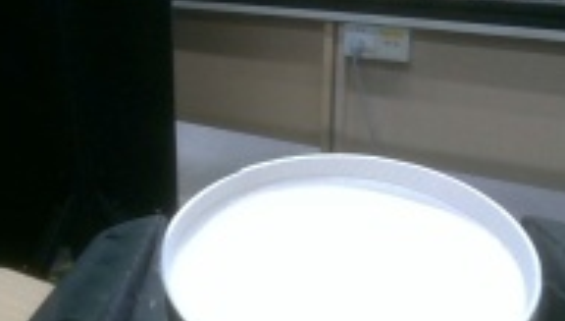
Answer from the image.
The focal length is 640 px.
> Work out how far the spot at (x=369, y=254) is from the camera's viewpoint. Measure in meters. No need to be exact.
~0.09 meters
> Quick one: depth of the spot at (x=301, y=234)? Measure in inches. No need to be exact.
~4 inches
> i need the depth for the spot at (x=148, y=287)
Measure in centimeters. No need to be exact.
~8 centimeters
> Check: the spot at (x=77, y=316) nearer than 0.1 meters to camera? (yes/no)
yes
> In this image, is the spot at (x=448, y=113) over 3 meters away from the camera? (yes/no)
no
